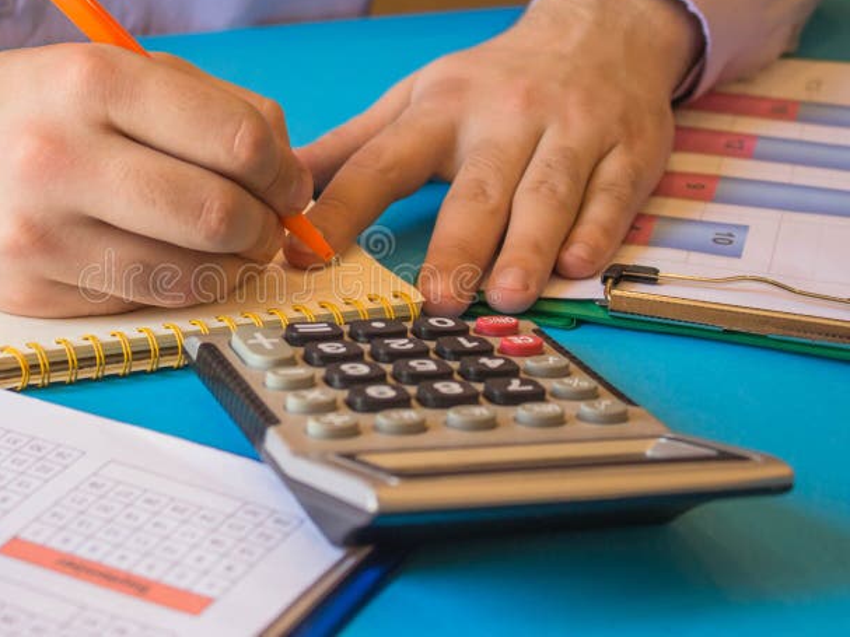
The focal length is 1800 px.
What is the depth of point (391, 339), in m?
0.44
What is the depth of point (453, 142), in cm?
56.6
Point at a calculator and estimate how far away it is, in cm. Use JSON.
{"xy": [458, 429], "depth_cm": 39.5}
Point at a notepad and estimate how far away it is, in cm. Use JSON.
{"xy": [163, 326], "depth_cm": 46.5}
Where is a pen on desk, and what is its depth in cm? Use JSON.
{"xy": [118, 35], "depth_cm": 48.8}
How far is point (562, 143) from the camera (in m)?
0.55
